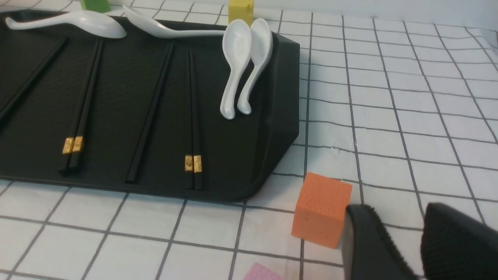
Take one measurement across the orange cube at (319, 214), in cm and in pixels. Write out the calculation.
True span ≈ 5.0 cm
Edges: (312, 242), (330, 178)
Apparent span = √((330 - 312)² + (242 - 178)²) = 66 px
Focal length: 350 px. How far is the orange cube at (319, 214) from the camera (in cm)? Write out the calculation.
Depth = focal length × true span / apparent span = 350 × 5.0 / 66 = 26.5 cm
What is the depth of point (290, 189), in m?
0.303
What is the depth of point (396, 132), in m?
0.368
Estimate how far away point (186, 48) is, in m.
0.472
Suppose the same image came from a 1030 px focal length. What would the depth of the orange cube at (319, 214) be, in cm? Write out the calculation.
Depth = focal length × true span / apparent span = 1030 × 5.0 / 66 = 78.0 cm
